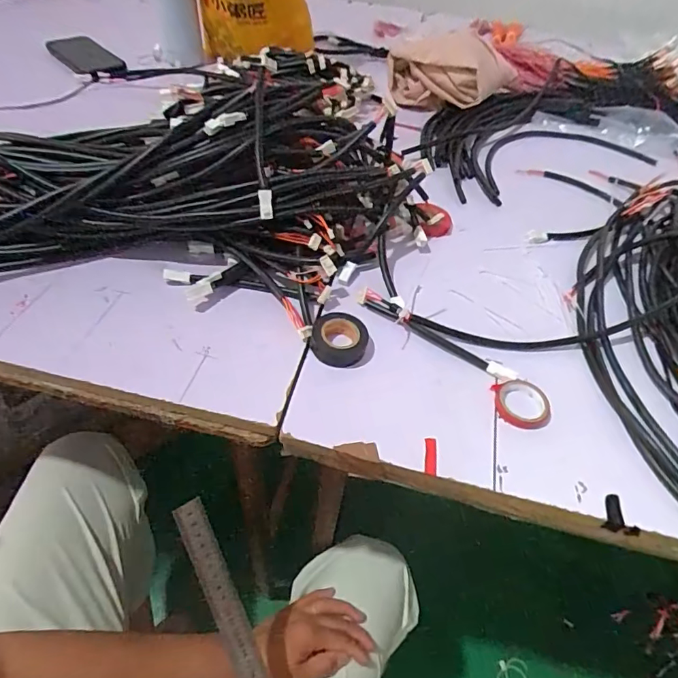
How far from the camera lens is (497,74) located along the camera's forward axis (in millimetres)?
726

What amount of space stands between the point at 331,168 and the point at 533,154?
40.6 cm

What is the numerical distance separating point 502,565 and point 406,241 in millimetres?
763

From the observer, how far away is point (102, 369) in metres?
0.419

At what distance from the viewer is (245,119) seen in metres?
0.480

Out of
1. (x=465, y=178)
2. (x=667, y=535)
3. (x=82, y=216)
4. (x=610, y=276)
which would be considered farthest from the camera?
(x=465, y=178)

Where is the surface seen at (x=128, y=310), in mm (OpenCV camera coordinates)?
(-207, -28, 474)

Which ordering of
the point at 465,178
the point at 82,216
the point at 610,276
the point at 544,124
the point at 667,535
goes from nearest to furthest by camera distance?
1. the point at 667,535
2. the point at 82,216
3. the point at 610,276
4. the point at 465,178
5. the point at 544,124

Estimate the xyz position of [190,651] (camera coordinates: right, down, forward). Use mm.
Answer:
(-135, 283, 434)

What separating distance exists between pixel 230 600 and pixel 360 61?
882mm

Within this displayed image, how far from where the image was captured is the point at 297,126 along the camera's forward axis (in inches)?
19.67

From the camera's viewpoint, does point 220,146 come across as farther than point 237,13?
No

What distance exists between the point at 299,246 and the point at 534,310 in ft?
0.862

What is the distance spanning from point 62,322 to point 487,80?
2.205 ft

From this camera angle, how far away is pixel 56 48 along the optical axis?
75.4cm

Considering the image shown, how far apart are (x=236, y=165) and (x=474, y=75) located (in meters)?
0.442

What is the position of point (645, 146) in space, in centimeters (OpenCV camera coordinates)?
(49.5, -31.0, 77.3)

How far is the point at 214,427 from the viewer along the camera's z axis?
419 millimetres

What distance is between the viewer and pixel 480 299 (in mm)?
532

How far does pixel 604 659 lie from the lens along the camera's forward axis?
917 millimetres

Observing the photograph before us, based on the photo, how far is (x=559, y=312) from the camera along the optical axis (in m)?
0.526

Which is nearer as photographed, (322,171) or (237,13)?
(322,171)

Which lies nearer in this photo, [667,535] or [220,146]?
[667,535]
